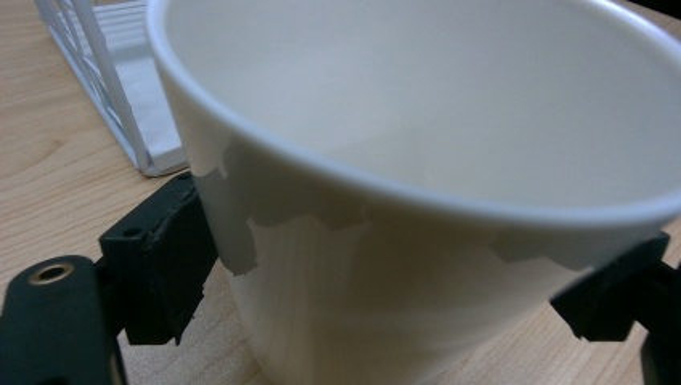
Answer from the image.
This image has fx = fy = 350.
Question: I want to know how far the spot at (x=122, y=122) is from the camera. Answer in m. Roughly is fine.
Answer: I'd estimate 0.13 metres.

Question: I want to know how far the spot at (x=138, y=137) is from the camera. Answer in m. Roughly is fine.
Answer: I'd estimate 0.14 metres.

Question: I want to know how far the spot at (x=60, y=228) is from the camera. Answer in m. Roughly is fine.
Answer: I'd estimate 0.13 metres.

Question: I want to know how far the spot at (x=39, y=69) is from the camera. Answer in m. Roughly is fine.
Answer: I'd estimate 0.20 metres.

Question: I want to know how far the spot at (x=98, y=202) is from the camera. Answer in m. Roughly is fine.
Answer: I'd estimate 0.14 metres.

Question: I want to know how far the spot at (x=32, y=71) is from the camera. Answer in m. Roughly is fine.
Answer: I'd estimate 0.20 metres.

